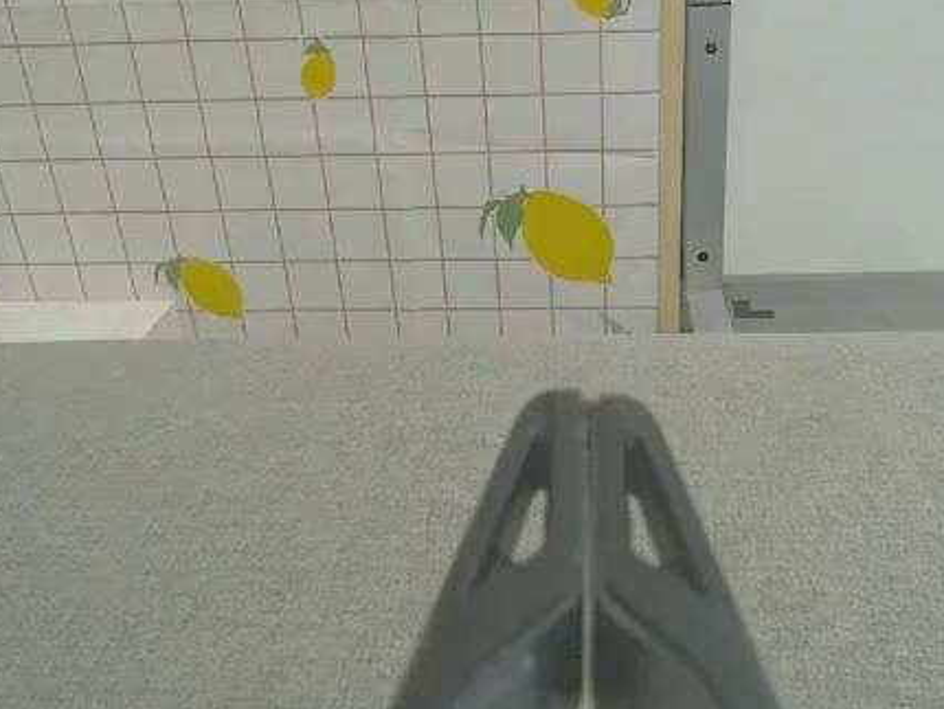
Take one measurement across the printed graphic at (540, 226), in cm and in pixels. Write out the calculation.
True size: about 11.4 cm
Edges: (488, 204), (613, 258)
Size in the image = sqrt((613 - 488)^2 + (258 - 204)^2) = 136 px
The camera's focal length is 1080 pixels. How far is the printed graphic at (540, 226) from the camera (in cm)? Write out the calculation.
Depth = focal length * true size / size in the image = 1080 * 11.4 / 136 = 90.5 cm
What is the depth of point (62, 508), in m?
0.343
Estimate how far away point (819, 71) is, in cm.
100.2
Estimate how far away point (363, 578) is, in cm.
31.1
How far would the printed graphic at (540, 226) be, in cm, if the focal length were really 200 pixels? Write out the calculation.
Depth = focal length * true size / size in the image = 200 * 11.4 / 136 = 16.8 cm
